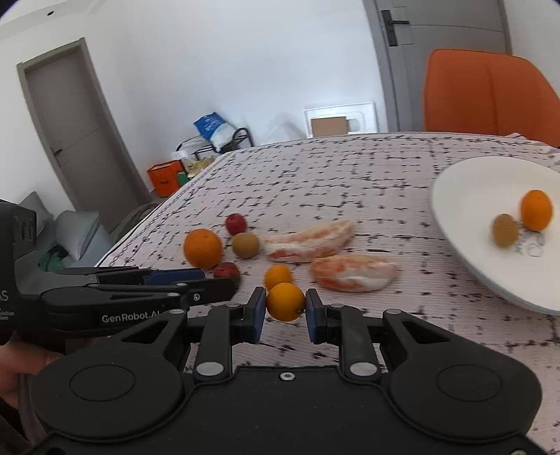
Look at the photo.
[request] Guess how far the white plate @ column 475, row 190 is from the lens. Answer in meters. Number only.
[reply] 0.210
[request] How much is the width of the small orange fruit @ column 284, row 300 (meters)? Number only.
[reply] 0.020
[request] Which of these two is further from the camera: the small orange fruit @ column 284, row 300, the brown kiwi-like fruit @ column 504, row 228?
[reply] brown kiwi-like fruit
